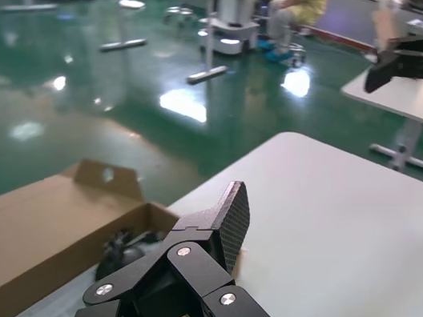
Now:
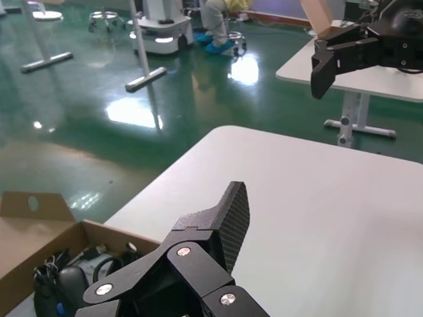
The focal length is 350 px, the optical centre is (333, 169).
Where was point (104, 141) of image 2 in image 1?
[158, 126]
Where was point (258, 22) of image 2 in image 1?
[318, 38]
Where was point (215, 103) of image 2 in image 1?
[264, 109]
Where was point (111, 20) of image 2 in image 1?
[186, 16]
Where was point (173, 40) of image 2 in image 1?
[238, 43]
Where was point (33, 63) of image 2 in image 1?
[109, 44]
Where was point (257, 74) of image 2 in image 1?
[309, 88]
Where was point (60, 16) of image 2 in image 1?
[142, 6]
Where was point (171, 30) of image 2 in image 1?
[238, 33]
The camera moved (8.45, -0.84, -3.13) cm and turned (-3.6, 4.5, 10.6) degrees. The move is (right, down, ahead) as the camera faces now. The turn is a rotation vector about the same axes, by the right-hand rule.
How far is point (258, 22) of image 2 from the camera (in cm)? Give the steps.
Match in image 1: (318, 38)
Lens distortion: small
With the camera's turn undone = (318, 38) rotated by (3.6, -4.5, -10.6) degrees = (263, 19)
Parallax in x = 263 - 258 = 5 px, too small to triangulate
Estimated depth ~ 510.7 cm
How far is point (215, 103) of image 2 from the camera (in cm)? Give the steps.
Match in image 1: (264, 109)
Lens distortion: small
With the camera's turn undone = (264, 109) rotated by (3.6, -4.5, -10.6) degrees = (222, 102)
Parallax in x = 222 - 215 = 7 px, too small to triangulate
Estimated depth ~ 275.6 cm
